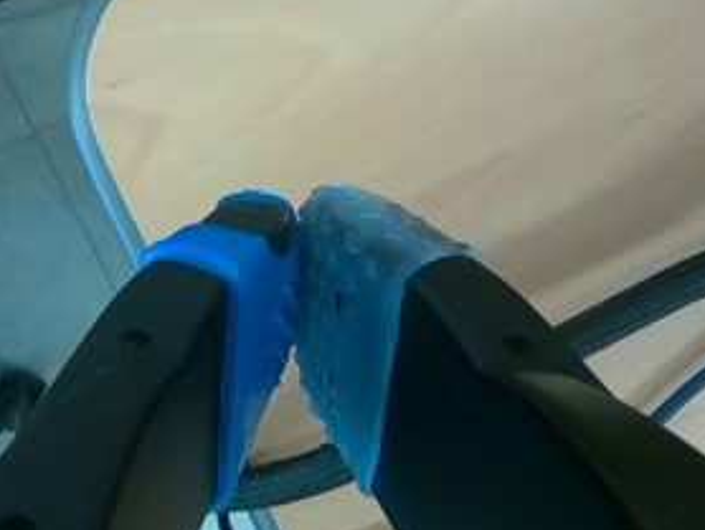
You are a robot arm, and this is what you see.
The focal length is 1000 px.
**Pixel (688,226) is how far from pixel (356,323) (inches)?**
10.2 inches

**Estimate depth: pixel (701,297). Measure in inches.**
13.1 inches

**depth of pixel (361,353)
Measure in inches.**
4.6 inches

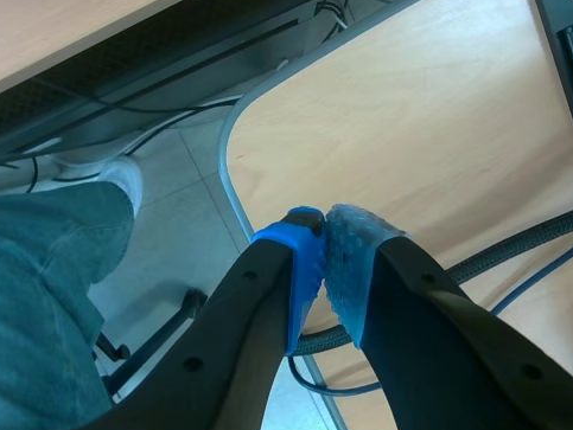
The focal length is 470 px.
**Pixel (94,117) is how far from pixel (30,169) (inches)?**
19.6 inches

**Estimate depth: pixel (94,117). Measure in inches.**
22.6 inches

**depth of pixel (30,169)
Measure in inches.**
38.3 inches

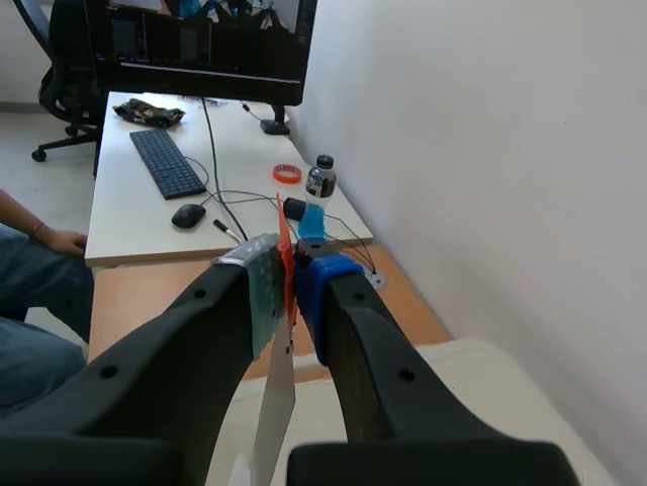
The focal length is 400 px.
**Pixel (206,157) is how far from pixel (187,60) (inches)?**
11.1 inches

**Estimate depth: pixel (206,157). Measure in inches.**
49.0 inches

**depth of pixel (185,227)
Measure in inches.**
37.6 inches

